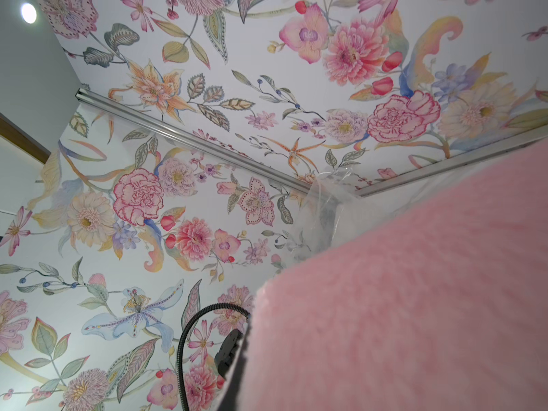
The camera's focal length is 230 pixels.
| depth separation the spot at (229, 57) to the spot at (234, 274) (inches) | 13 |
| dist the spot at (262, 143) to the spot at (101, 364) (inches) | 29 |
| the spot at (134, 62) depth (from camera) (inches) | 21 |
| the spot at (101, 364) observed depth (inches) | 24 |
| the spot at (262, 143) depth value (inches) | 29 |
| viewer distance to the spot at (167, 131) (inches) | 29 |
